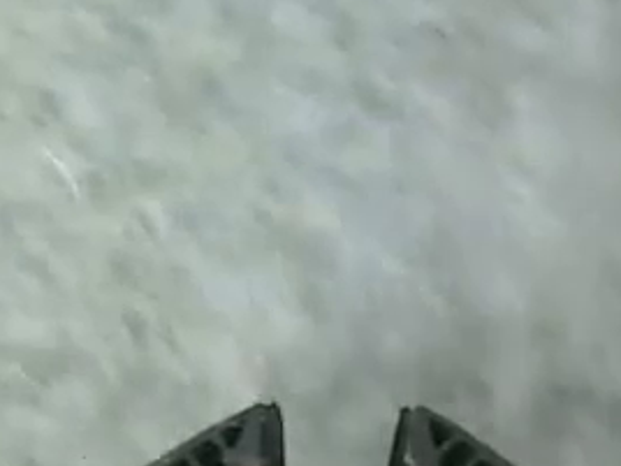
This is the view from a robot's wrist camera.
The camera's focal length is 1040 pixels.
Prompt: Distance from point (334, 107) to point (15, 304)? Report lengths in mm.
Response: ~67 millimeters

Prompt: For the log: distance between point (594, 79) and point (617, 274)? Report lengths in mm.
Response: ~39 millimeters

Prompt: Estimate the camera's range to point (594, 79). Report lengths in mm.
Response: ~202 millimeters

Prompt: How far is point (589, 427) away from point (133, 348)? Report lengths in mm.
Response: ~83 millimeters

Prompt: Camera-to-point (161, 379) range? Report lengths in mm.
Response: ~183 millimeters

